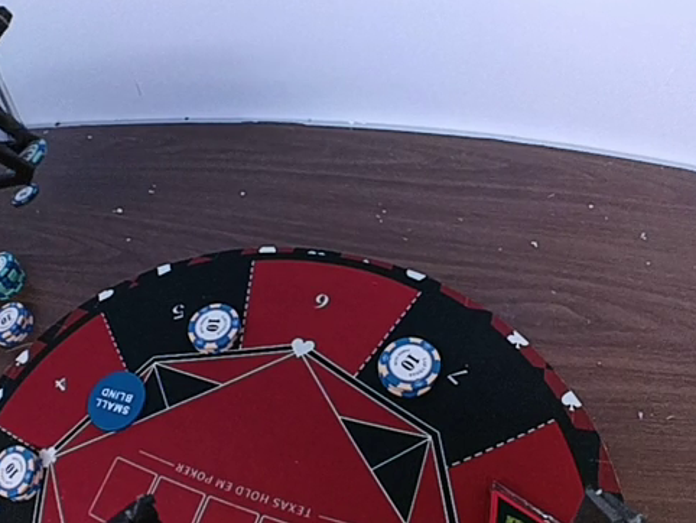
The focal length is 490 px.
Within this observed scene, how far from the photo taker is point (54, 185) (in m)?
0.535

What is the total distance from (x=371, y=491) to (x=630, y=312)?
0.788 ft

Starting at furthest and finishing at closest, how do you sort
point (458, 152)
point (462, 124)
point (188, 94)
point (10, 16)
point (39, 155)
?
1. point (188, 94)
2. point (462, 124)
3. point (458, 152)
4. point (39, 155)
5. point (10, 16)

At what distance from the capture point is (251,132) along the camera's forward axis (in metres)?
0.564

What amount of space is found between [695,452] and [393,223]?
30.7 cm

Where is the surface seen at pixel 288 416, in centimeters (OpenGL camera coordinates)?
(-3.9, -10.0, -30.6)

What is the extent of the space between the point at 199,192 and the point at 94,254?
0.126m

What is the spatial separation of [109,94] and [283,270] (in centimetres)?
45.5

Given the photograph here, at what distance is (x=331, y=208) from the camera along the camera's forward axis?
1.476ft

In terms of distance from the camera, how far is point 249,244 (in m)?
0.426

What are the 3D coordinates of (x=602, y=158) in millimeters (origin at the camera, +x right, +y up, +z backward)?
(280, 115, -483)

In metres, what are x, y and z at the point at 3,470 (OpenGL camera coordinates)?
(-0.246, -0.146, -0.267)

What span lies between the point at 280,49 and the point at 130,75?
23.3cm

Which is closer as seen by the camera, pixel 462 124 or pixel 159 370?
pixel 159 370

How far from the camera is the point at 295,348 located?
0.344m

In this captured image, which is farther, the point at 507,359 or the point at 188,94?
the point at 188,94

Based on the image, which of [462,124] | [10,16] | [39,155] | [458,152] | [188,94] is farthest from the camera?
[188,94]

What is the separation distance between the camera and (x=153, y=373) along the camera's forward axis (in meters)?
0.335

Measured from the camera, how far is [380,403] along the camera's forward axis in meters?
0.308

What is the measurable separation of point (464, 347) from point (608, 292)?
135 millimetres

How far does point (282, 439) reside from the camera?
0.970ft

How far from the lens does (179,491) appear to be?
10.73 inches

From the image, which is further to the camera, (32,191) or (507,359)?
(32,191)
